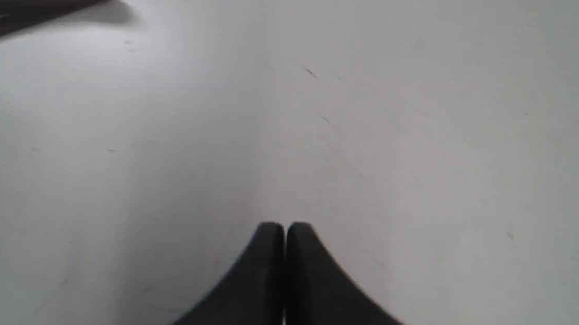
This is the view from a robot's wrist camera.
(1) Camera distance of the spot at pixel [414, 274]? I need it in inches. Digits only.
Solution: 10.7
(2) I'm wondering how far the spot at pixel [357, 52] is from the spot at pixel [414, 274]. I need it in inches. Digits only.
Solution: 5.4
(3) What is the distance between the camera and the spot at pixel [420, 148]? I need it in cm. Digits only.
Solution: 28.1
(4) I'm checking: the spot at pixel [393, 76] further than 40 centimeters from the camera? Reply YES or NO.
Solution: NO
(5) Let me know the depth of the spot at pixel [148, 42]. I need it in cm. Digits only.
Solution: 31.5
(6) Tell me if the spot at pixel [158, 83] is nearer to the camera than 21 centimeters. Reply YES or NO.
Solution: NO
